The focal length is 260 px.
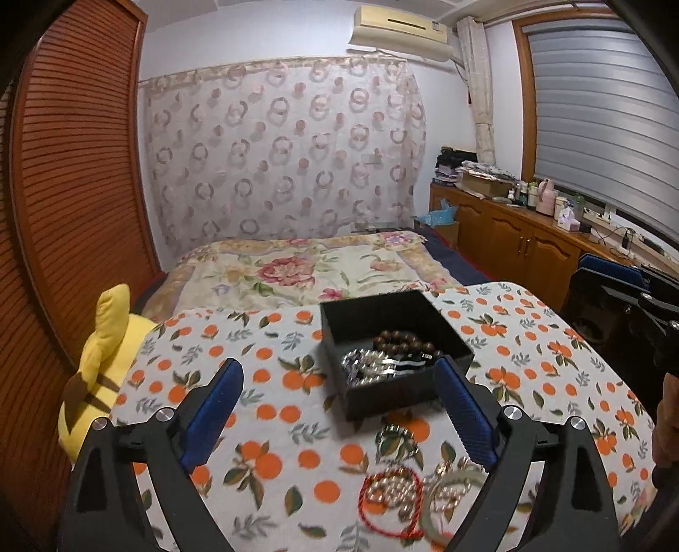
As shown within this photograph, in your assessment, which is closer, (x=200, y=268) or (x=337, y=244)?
(x=200, y=268)

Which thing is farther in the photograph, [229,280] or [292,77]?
[292,77]

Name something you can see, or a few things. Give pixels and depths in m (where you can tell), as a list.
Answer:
- gold bangle (445, 492)
- black open box (360, 307): 0.313 m
- yellow plush toy (102, 361)
- floral bedspread (297, 268): 1.170 m
- brown bead bracelet (401, 341)
- orange-print cloth (271, 374): 0.278 m

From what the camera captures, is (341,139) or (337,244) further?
(341,139)

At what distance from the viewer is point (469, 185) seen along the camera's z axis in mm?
1688

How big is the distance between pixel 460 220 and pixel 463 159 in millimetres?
544

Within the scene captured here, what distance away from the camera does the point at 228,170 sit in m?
1.745

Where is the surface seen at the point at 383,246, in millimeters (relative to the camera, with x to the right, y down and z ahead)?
(237, -225, 1366)

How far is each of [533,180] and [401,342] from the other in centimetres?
204.6

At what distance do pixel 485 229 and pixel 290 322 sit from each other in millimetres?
1705

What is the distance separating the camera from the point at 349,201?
6.869 ft

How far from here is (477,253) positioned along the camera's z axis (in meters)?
1.706

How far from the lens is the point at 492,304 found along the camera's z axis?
1.289 feet

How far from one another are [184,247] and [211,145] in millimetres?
883

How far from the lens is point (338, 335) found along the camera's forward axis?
321 millimetres

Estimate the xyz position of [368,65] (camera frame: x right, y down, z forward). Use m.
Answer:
(0.234, -1.818, 1.528)

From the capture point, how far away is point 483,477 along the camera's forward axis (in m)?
0.158

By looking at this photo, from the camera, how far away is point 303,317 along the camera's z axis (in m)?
0.372
